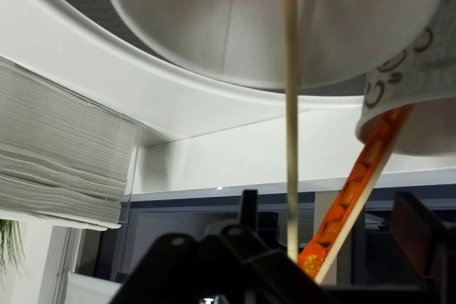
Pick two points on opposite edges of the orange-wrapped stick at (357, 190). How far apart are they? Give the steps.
Physical size ≈ 1.5 cm
Edges: (345, 184), (368, 196)
Size in pixels = √((368 − 345)² + (196 − 184)²) = 26 px
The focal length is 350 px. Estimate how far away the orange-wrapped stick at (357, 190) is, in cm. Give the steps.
Depth = focal length × physical size / size in pixels = 350 × 1.5 / 26 = 20.2 cm
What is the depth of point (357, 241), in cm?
59.7
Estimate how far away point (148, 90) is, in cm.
47.5
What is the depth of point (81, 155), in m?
0.517
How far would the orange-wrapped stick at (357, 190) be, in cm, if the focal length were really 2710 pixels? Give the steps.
Depth = focal length × physical size / size in pixels = 2710 × 1.5 / 26 = 156.3 cm
